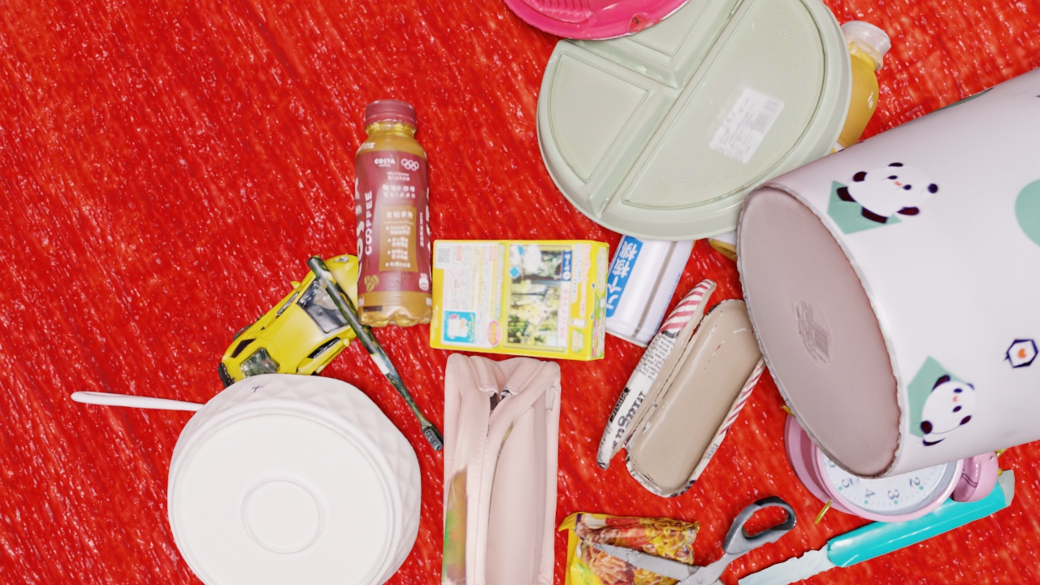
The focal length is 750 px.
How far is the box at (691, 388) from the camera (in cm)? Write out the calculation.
Edges: (742, 300), (633, 477)
Real size across the line of sight ≈ 15.4 cm
Size in the image = √((742 − 633)² + (477 − 300)²) = 208 px
Depth = focal length × real size ÷ size in the image = 750 × 15.4 ÷ 208 = 55.5 cm
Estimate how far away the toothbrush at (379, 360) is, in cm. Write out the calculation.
Edges: (311, 256), (442, 449)
Real size across the line of sight ≈ 18.4 cm
Size in the image = √((442 − 311)² + (449 − 256)²) = 233 px
Depth = focal length × real size ÷ size in the image = 750 × 18.4 ÷ 233 = 59.2 cm
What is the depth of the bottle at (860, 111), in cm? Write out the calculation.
Edges: (877, 27), (733, 260)
Real size across the line of sight ≈ 20.2 cm
Size in the image = √((877 − 733)² + (260 − 27)²) = 274 px
Depth = focal length × real size ÷ size in the image = 750 × 20.2 ÷ 274 = 55.3 cm
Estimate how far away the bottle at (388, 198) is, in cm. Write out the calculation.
Edges: (391, 99), (395, 324)
Real size across the line of sight ≈ 17.7 cm
Size in the image = √((395 − 391)² + (324 − 99)²) = 225 px
Depth = focal length × real size ÷ size in the image = 750 × 17.7 ÷ 225 = 59.0 cm
